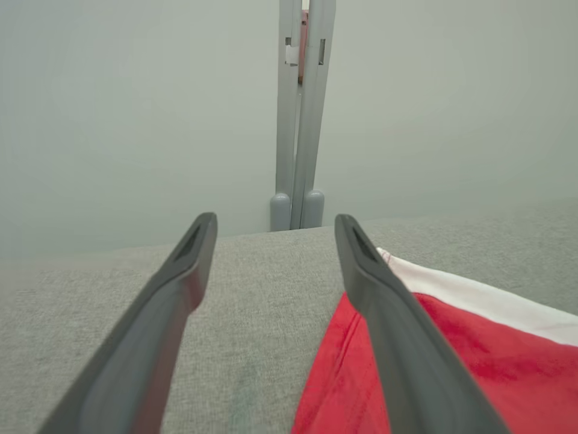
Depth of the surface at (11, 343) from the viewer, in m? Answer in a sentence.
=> Looking through the camera, the surface at (11, 343) is about 0.160 meters away.
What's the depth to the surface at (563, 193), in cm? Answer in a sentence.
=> The surface at (563, 193) has a depth from the camera of 73.6 centimeters.
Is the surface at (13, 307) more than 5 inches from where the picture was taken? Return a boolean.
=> true
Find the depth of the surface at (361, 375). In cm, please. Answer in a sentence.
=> Seen from the camera, the surface at (361, 375) lies at a depth of 15.6 centimeters.
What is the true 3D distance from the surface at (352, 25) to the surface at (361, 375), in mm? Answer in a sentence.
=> A string stretched from the surface at (352, 25) to the surface at (361, 375) would measure 452 millimeters.
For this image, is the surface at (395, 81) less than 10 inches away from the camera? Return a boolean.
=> false
